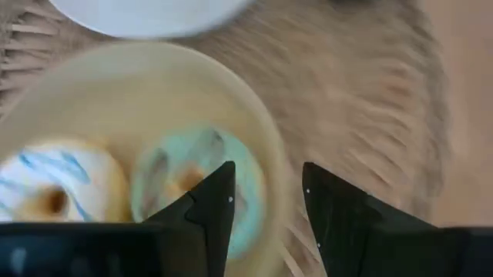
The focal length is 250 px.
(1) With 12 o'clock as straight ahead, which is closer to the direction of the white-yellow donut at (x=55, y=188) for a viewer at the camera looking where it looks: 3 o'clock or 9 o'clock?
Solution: 9 o'clock.
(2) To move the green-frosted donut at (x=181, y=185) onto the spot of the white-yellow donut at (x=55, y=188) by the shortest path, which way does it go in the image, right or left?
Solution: Left.
